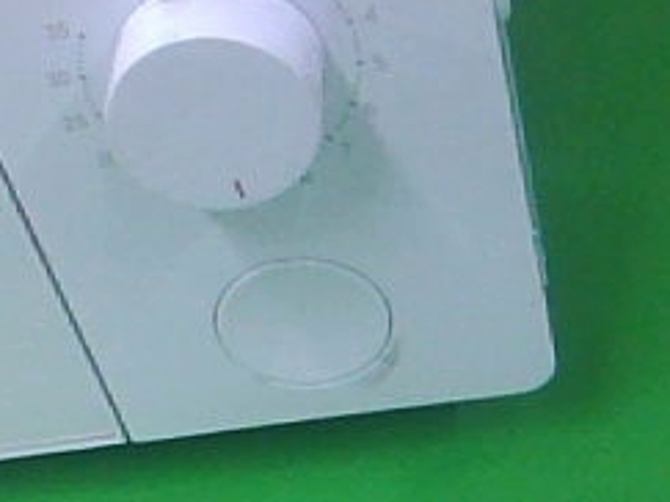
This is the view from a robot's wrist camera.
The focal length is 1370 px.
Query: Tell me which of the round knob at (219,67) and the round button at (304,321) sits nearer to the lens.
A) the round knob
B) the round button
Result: A
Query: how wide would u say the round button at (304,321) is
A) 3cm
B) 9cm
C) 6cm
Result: A
